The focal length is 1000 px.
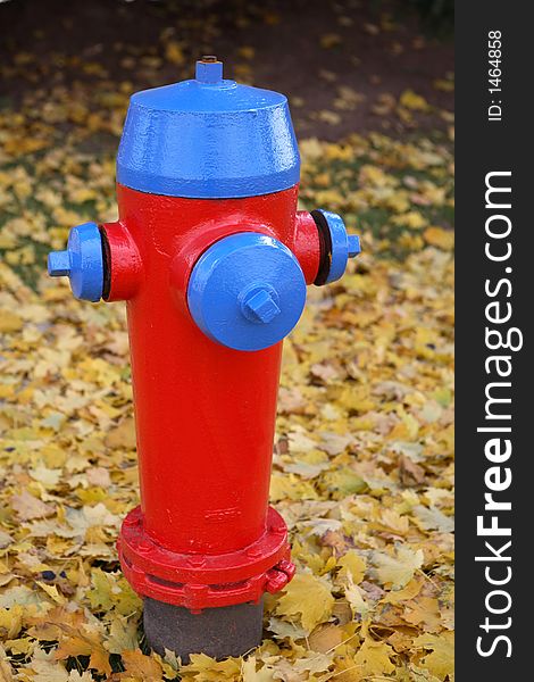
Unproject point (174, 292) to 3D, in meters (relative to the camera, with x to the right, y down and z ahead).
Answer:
(-0.19, -0.10, 2.11)

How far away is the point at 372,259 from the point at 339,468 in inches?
91.5

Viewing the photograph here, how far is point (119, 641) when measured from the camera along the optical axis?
98.3 inches

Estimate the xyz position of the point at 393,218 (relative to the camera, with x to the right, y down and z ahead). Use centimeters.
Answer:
(76, -73, 603)

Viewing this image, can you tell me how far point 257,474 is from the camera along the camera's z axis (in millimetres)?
2328

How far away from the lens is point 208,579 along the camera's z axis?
230cm

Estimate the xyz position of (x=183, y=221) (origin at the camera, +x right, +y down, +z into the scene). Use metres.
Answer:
(-0.17, -0.25, 2.07)

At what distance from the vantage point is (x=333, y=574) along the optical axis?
2.81 metres

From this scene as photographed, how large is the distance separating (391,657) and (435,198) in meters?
4.28

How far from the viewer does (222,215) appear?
207 centimetres

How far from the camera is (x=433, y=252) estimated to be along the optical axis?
5750 mm

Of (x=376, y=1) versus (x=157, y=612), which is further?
(x=376, y=1)

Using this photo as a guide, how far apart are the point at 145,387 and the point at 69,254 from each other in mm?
344

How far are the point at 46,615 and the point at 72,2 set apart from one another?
22.0ft

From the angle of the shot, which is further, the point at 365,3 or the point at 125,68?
the point at 365,3

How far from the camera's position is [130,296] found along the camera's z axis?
7.18 ft

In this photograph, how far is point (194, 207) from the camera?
2059 mm

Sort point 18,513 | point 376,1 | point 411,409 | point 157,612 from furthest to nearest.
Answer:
point 376,1 → point 411,409 → point 18,513 → point 157,612

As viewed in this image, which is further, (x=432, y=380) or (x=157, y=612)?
(x=432, y=380)

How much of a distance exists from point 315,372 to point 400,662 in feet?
6.12

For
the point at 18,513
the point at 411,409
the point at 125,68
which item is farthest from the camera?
the point at 125,68

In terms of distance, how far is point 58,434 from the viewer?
11.8 feet

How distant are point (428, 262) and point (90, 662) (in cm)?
375
